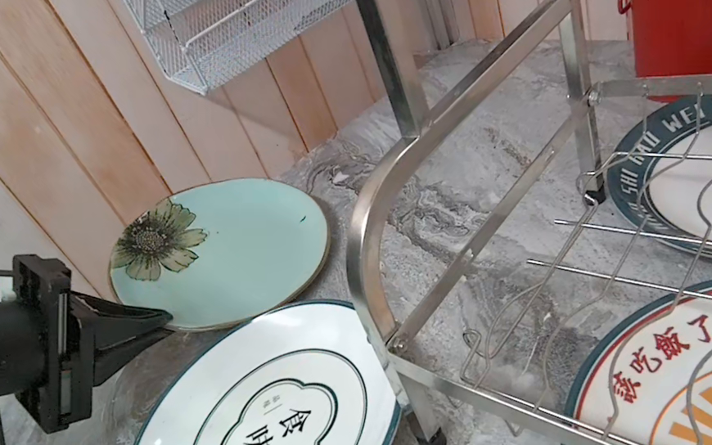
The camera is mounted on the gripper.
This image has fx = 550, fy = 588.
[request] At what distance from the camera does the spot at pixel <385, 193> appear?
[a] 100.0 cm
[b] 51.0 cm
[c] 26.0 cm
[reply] c
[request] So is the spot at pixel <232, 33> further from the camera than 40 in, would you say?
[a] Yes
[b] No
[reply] b
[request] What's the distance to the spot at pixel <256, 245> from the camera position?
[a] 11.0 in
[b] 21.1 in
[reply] b
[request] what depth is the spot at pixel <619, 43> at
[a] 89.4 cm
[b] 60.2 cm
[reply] b
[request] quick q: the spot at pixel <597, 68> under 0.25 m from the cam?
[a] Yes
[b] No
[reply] b
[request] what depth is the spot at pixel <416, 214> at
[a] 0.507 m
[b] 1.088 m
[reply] a
